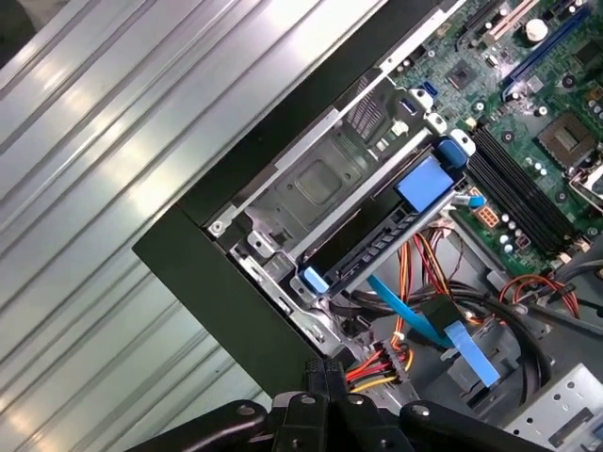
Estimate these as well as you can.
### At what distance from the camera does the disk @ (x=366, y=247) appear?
Looking through the camera, the disk @ (x=366, y=247) is about 0.219 m away.

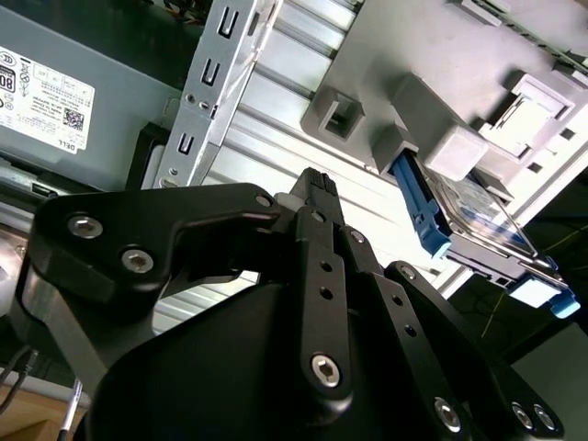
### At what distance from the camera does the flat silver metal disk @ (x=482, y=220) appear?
Looking through the camera, the flat silver metal disk @ (x=482, y=220) is about 0.261 m away.

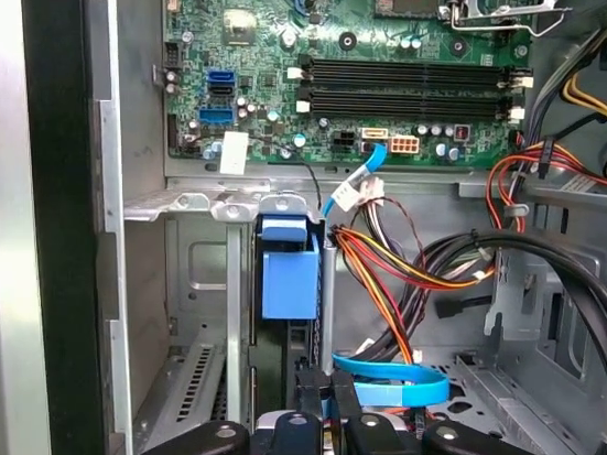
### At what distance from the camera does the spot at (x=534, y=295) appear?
Looking through the camera, the spot at (x=534, y=295) is about 0.283 m away.

